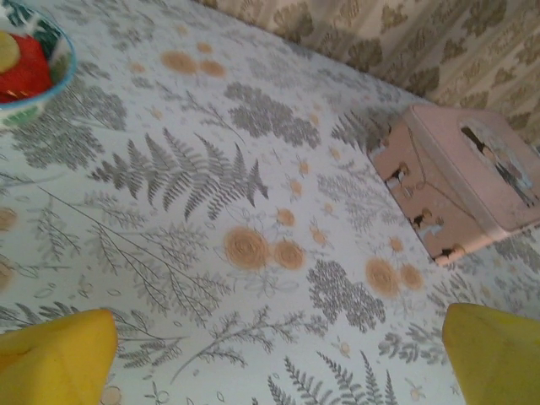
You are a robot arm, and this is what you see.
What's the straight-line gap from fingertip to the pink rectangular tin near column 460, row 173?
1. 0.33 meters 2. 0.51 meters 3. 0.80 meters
1. 0.33 meters

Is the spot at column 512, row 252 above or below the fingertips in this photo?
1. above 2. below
1. above

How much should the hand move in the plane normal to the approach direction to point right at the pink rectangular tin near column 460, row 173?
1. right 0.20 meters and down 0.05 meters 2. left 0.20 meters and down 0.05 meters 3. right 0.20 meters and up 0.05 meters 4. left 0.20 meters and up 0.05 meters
1. right 0.20 meters and down 0.05 meters

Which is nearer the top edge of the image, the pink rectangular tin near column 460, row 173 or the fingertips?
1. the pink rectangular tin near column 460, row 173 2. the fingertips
1. the pink rectangular tin near column 460, row 173

